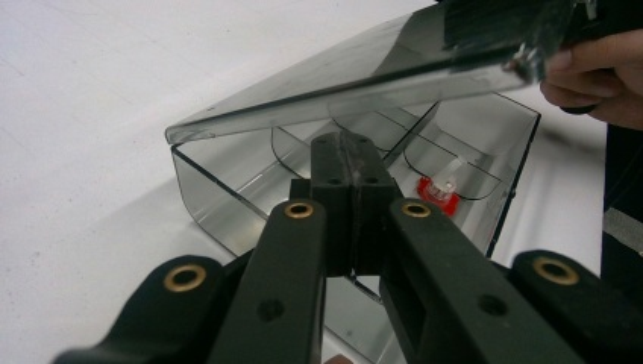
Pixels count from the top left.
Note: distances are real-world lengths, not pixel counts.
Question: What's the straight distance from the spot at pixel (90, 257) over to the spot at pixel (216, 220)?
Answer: 5.5 centimeters

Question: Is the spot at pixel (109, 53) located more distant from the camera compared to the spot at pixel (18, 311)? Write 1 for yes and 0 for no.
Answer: 1

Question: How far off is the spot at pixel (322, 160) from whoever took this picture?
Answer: 10.0 centimeters

